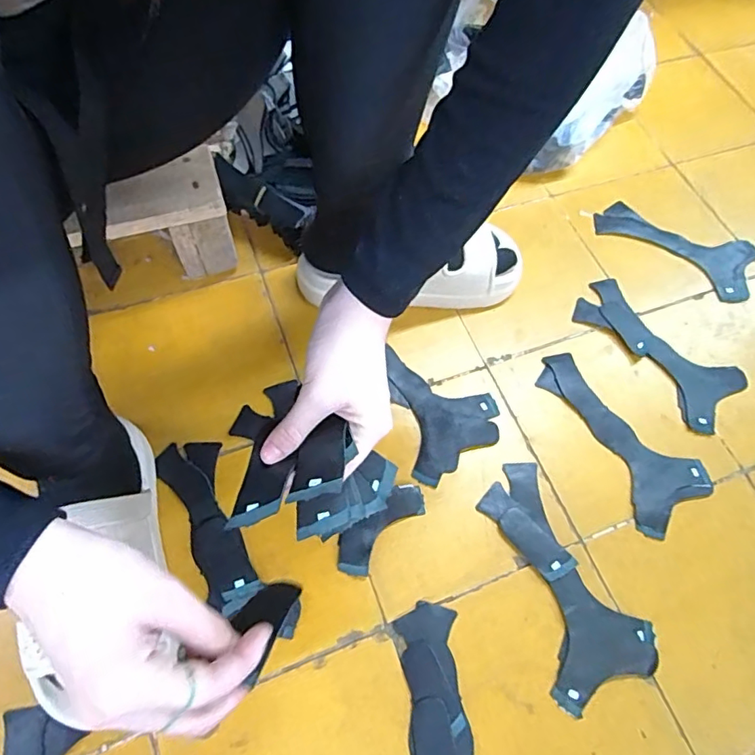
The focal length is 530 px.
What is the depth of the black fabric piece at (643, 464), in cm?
56.2
